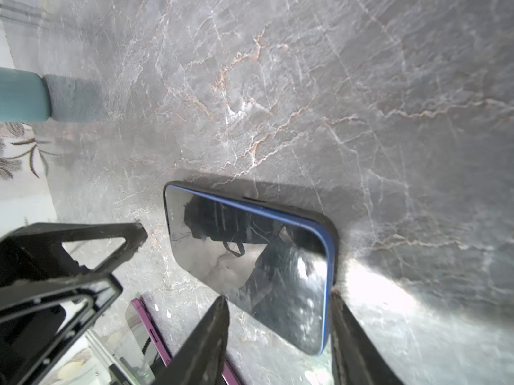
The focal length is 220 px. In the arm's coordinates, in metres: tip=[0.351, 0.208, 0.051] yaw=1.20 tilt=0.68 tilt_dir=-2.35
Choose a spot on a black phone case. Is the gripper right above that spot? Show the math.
Black phone case: at (334, 240)
Spot straight below the gripper: (303, 278)
Error right in the image: about 0.012 m
Error up in the image: about 0.020 m
Image right, in the arm's axes = (cos(yaw), sin(yaw)) = (cos(1.20), sin(1.20)) = (0.362, 0.932)
Image up, in the arm's axes = (-sin(yaw), cos(yaw)) = (-0.932, 0.362)
Move = error right * image right + error up * image up = 0.012 * (0.362, 0.932) + 0.020 * (-0.932, 0.362) = (-0.014, 0.018) m
New position = tip + move = (0.351, 0.208) + (-0.014, 0.018) = (0.337, 0.226) m
Length of the move = sqrt((-0.014)^2 + 0.018^2) = 0.023 m
Lined up (within 0.02 m)? 0.023 >= 0.02, so no
